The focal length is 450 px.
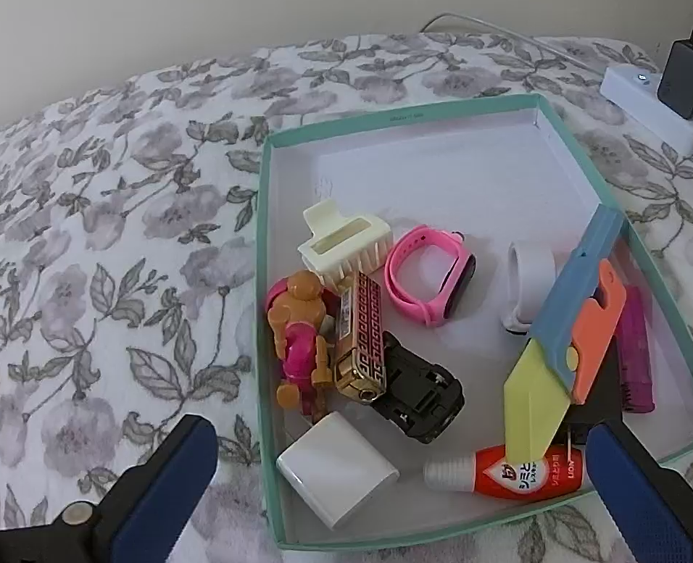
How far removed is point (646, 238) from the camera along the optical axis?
264 mm

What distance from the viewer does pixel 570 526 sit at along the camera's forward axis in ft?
0.578

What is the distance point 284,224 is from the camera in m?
0.320

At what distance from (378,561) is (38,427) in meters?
0.256

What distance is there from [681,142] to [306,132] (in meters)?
0.333

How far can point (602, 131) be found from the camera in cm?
33.4

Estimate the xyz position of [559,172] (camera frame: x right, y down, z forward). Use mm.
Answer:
(162, -85, 307)

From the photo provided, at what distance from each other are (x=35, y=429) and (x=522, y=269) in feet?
1.123

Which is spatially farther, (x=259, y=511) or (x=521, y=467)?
(x=259, y=511)

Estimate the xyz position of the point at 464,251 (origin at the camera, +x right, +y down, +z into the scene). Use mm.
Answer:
(69, -18, 257)

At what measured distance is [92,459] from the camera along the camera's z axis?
24.1cm

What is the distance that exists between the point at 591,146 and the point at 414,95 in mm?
172

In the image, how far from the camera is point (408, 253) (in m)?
0.281

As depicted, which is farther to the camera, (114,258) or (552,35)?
(552,35)

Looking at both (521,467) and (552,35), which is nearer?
(521,467)

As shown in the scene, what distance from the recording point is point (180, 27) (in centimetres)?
52.6

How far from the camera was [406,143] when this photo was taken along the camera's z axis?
351 mm

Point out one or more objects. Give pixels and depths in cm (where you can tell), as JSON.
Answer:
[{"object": "gold lighter", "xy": [362, 351], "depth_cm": 20.9}, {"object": "pink watch", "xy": [430, 278]}, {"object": "black toy car", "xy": [420, 394], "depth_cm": 19.4}, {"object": "red glue tube", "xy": [507, 474]}, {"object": "multicoloured toy knife", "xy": [565, 336], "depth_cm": 16.6}, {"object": "black charger", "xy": [688, 82], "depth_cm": 26.9}]
